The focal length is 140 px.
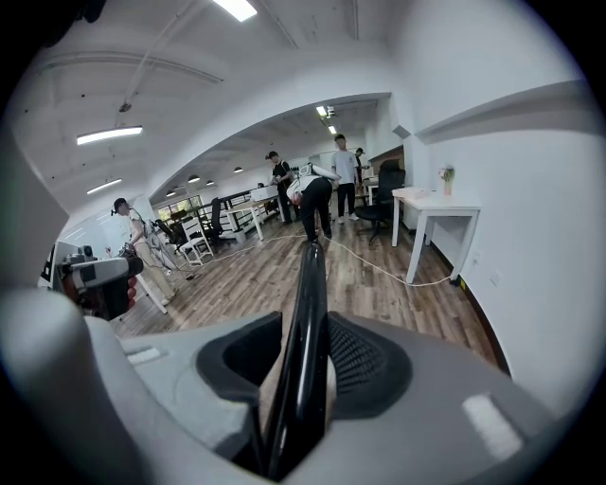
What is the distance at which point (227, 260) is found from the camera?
2.497 meters

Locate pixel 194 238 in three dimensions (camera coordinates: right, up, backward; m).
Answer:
(-2.453, 0.095, -2.762)

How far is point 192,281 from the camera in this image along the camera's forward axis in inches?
79.06

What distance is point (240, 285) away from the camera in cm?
176.1

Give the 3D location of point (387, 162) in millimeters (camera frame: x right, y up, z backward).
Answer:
(1297, 1239, -1863)

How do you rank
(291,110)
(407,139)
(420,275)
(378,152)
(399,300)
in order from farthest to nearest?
(378,152), (291,110), (407,139), (420,275), (399,300)

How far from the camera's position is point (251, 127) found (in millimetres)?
2176

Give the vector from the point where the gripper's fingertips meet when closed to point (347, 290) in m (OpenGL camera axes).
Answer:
(0.446, -0.435, -1.279)

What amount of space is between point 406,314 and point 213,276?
2.572 meters

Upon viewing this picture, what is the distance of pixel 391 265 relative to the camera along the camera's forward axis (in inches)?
60.98

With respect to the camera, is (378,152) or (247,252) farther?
(378,152)

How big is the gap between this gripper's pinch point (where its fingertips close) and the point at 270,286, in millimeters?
1671

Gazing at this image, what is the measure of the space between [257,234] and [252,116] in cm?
256.3

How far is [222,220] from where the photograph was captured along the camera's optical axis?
3.501 metres

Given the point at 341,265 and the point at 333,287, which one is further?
the point at 341,265

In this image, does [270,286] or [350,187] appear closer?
[270,286]

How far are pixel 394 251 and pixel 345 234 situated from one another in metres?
0.960

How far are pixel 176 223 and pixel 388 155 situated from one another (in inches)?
214.88

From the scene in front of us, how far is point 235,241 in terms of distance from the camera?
3.373 m

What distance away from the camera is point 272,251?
248.6 cm

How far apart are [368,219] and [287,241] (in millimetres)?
1546

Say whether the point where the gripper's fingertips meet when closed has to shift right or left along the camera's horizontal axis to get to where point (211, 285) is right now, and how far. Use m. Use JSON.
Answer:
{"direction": "left", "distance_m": 1.351}

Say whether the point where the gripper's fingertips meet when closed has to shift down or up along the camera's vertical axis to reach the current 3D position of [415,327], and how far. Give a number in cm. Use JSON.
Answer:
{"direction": "down", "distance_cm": 60.6}

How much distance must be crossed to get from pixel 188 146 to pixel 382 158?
18.201 feet

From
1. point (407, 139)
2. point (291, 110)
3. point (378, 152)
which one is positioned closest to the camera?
point (407, 139)

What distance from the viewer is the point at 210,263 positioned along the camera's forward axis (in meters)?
2.485

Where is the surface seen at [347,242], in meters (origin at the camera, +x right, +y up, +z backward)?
(0.715, -0.009, -2.264)
